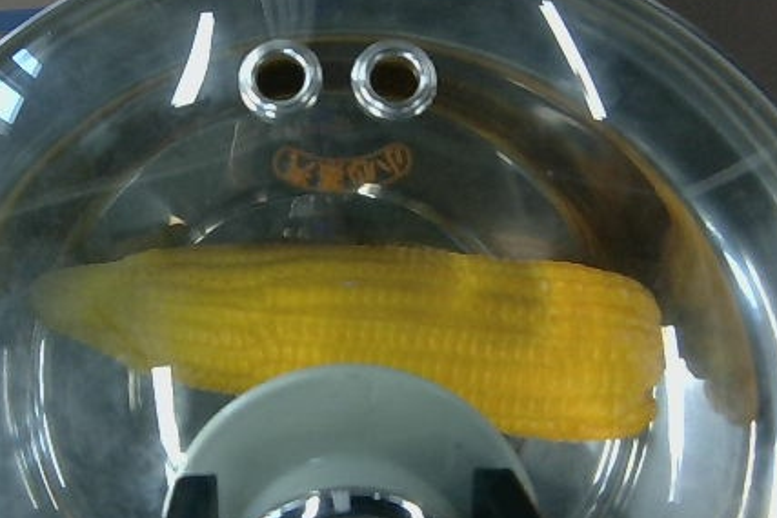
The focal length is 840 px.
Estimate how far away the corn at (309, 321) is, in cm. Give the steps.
Actual span ≈ 16.7 cm
Endpoints: (33, 289), (660, 363)
Span in pixels = sqrt((660 - 33)^2 + (363 - 289)^2) = 631 px
Depth = focal length * actual span / span in pixels = 840 * 16.7 / 631 = 22.2 cm
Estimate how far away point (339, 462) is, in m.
0.139
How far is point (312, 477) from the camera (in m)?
0.135
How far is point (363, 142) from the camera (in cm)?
23.7
